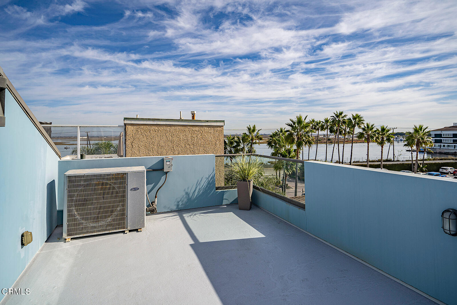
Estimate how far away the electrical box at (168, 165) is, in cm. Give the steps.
Endpoints: (168, 157), (167, 171)
Physical size ≈ 28.6 cm
Apparent size = √((168 - 167)² + (171 - 157)²) = 14 px
Focal length ≈ 230 px
Depth = focal length × physical size / apparent size = 230 × 28.6 / 14 = 469.9 cm
